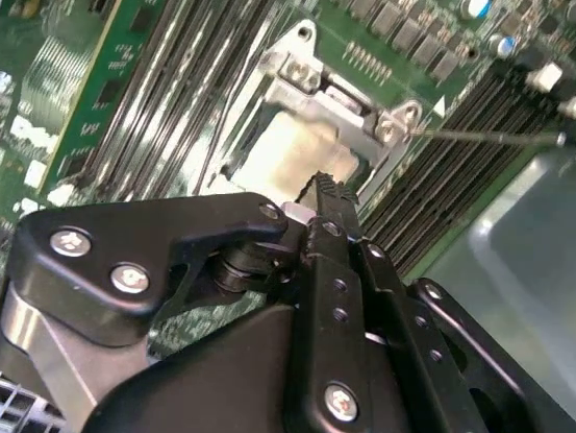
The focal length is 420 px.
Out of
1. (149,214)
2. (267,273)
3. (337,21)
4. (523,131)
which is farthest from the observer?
(523,131)

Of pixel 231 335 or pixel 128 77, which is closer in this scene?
pixel 231 335

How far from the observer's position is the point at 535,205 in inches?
7.11

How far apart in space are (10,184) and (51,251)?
0.154 metres

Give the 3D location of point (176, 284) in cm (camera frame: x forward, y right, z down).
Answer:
(9.3, -2.5, 1.5)

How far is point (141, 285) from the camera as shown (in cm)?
7.0

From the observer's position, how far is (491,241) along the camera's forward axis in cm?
19.2

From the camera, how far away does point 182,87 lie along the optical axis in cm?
17.0

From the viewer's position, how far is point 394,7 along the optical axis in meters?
0.156

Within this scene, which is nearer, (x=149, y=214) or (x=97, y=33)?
(x=149, y=214)

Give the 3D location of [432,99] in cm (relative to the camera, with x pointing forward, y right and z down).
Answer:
(17.5, 6.2, -5.0)

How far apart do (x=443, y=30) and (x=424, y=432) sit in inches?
5.87

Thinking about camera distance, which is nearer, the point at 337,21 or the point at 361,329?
the point at 361,329

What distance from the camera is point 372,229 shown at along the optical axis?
20.3 cm

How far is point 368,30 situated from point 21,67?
0.139m

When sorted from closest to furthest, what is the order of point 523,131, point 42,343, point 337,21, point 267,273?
point 42,343 → point 267,273 → point 337,21 → point 523,131

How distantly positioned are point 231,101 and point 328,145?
4.4 centimetres

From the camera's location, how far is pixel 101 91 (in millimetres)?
150

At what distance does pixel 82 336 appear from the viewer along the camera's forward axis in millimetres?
67

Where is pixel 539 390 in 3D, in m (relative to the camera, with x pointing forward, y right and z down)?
(0.093, 0.058, 0.040)

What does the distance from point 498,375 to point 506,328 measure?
0.076m

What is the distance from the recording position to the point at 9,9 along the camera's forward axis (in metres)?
0.139

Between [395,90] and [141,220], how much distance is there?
0.128 meters
